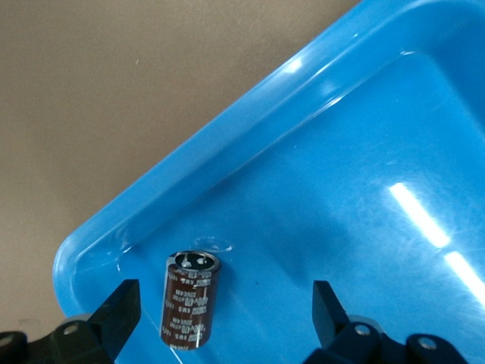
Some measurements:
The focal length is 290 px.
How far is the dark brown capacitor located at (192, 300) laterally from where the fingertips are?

Left by 1.7 centimeters

